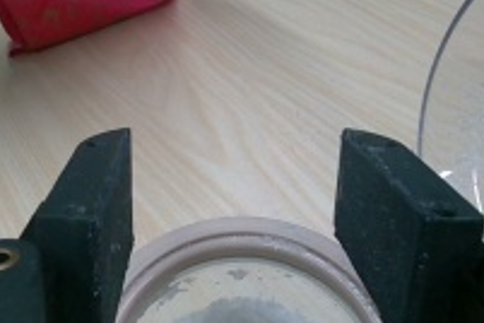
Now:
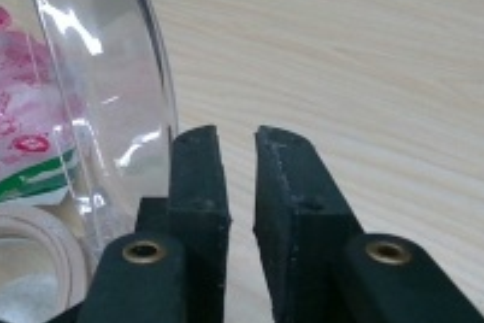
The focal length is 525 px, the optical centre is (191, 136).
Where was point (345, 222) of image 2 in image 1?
on the gripper
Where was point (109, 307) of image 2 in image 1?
on the gripper
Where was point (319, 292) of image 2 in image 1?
on the gripper
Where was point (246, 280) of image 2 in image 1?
out of view
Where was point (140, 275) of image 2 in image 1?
on the gripper
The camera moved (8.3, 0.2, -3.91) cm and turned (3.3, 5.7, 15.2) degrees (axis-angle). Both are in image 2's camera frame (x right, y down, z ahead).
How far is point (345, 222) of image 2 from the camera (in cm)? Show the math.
Same point in image 1: it moves with the camera, so can't triangulate
Depth by eye ≈ 7.6 cm
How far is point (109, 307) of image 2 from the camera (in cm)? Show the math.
Same point in image 1: it moves with the camera, so can't triangulate
Depth by eye ≈ 6.0 cm
